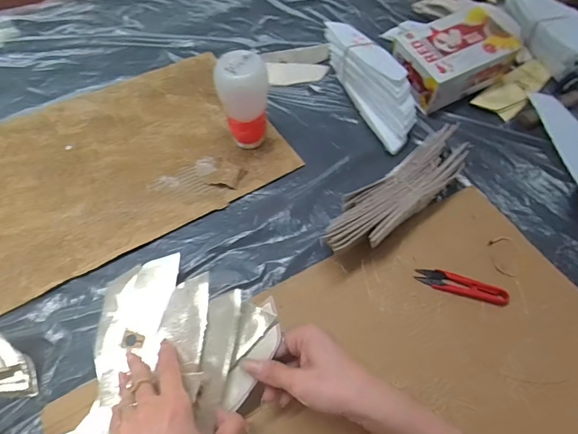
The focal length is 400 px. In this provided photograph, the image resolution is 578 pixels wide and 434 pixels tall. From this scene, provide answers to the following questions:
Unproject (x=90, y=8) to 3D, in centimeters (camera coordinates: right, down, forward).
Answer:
(-36.5, -38.4, 73.9)

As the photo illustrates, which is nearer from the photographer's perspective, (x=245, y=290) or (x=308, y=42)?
(x=245, y=290)

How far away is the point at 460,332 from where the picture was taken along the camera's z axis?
17.18 inches

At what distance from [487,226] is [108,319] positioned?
46.6 centimetres

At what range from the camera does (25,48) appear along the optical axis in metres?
0.668

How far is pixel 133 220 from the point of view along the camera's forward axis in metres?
0.499

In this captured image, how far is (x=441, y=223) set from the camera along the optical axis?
52.7 centimetres

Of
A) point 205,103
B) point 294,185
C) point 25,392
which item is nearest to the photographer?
point 25,392

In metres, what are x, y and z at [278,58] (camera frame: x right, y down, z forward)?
(-0.018, -0.268, 0.684)

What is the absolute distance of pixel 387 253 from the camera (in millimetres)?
491

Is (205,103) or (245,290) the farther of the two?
(205,103)

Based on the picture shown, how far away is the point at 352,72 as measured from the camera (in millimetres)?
607

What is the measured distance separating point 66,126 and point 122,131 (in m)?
0.080

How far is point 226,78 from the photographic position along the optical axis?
18.77 inches

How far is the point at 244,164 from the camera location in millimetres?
548

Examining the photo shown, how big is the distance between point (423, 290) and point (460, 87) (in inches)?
13.20

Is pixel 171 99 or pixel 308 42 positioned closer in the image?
pixel 171 99

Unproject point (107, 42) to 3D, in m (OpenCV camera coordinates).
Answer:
(-0.313, -0.298, 0.688)

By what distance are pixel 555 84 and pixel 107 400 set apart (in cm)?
80.7

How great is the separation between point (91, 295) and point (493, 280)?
0.477 meters

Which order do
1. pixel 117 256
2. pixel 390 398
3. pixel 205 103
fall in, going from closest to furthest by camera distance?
pixel 390 398 → pixel 117 256 → pixel 205 103

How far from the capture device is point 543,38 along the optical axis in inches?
27.01

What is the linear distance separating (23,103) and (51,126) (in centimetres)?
8.0
